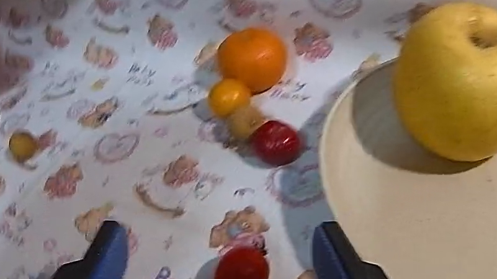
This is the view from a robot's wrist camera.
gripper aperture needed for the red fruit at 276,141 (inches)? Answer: 1.1 inches.
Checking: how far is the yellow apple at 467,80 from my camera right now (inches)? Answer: 5.8 inches.
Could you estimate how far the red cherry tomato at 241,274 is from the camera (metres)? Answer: 0.157 metres.
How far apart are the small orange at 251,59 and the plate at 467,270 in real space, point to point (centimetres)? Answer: 18.6 centimetres.
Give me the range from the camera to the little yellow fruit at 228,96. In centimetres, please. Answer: 24.7 centimetres.
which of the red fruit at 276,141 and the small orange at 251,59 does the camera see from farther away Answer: The small orange.
